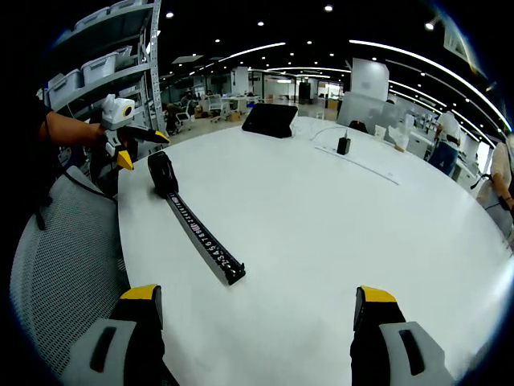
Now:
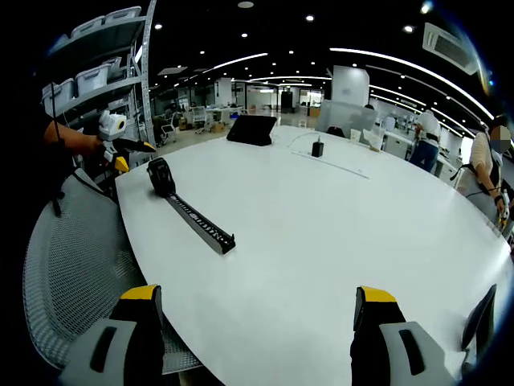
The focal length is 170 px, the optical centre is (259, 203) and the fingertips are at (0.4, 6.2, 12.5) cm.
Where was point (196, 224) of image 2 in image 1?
[196, 238]
